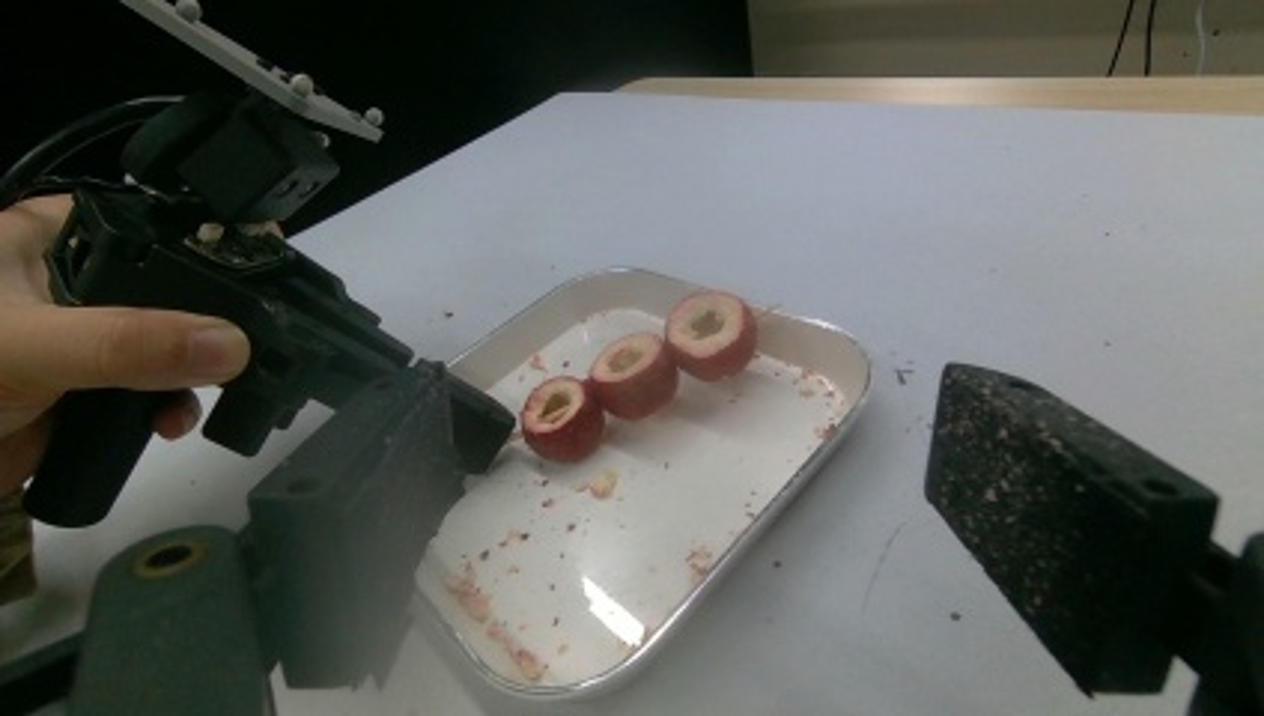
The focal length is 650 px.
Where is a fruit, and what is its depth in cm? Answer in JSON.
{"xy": [633, 377], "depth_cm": 21.4}
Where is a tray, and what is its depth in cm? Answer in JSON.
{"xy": [582, 550], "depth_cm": 19.2}
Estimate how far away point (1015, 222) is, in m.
0.270
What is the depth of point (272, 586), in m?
0.064
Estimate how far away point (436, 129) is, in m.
1.063
